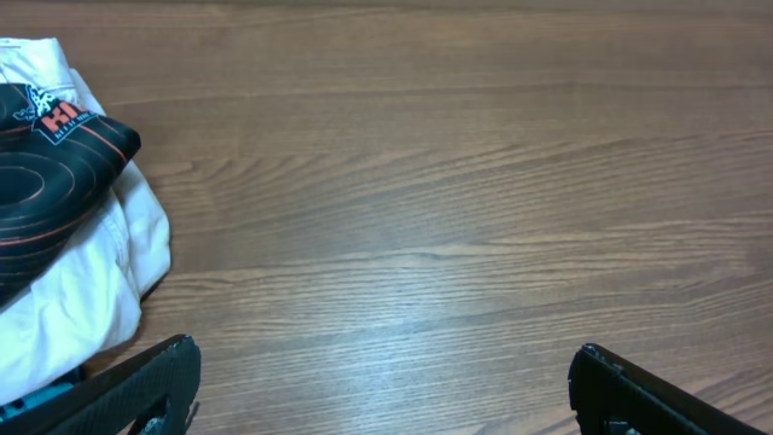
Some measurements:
Measured at the fingertips, my distance to the striped black garment at pixel (68,149) is 11.8 inches.
